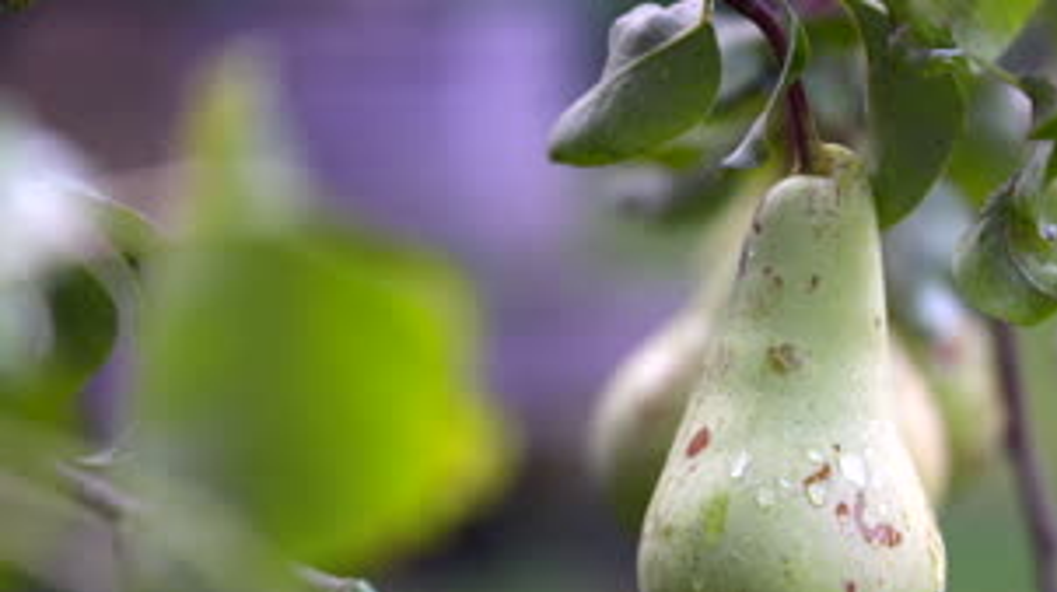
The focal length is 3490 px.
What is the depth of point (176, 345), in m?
0.453
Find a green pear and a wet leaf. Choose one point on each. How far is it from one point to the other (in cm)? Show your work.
Green pear: pixel (792, 478), depth ≈ 64.1 cm
Wet leaf: pixel (309, 366), depth ≈ 45.7 cm
Difference across the image ≈ 6.4 cm
Depth difference = 64.1 - 45.7 = 18.4 cm
Straight-line distance = √(difference across the image² + depth difference²) = √(6.4² + 18.4²) = 19.5 cm
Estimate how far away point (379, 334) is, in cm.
45.9
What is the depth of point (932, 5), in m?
0.621
